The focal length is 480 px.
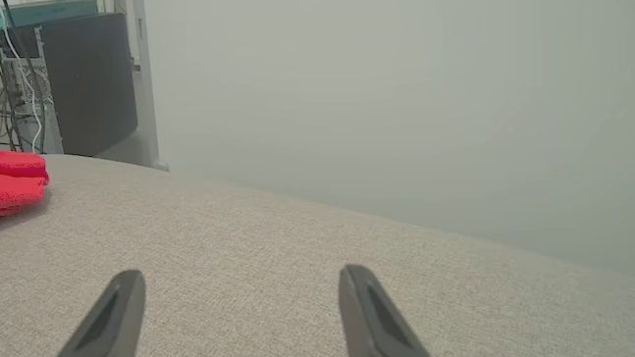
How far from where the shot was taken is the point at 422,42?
0.69 meters

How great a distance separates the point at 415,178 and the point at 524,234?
0.530 ft

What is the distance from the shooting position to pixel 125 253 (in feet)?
1.14

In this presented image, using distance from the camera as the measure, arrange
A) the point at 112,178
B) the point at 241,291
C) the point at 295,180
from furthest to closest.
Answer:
the point at 295,180, the point at 112,178, the point at 241,291

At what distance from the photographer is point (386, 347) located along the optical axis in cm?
8.3

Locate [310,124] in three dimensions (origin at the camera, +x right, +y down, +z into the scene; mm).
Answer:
(-12, -83, 788)

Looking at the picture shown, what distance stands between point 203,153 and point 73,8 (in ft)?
3.26

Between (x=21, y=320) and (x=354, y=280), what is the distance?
26.1 centimetres

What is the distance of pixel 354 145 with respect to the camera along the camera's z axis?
2.522 ft

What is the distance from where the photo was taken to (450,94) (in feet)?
2.26

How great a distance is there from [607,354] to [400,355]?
10.26 inches

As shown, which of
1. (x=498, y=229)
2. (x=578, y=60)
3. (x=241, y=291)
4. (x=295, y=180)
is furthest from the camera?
(x=295, y=180)

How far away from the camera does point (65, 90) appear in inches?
60.06

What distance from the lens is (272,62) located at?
2.568ft

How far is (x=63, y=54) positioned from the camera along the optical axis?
1.51 metres

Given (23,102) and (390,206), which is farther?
(23,102)

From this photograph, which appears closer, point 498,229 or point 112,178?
point 112,178

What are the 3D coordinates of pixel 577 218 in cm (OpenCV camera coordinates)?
(32.7, 5.4, 67.3)

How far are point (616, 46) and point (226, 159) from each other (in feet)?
1.88

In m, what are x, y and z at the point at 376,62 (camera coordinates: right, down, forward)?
(0.078, -0.157, 0.717)

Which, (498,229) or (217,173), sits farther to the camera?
(217,173)

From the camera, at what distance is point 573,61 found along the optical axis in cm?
62.4

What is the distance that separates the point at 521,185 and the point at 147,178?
48.0cm
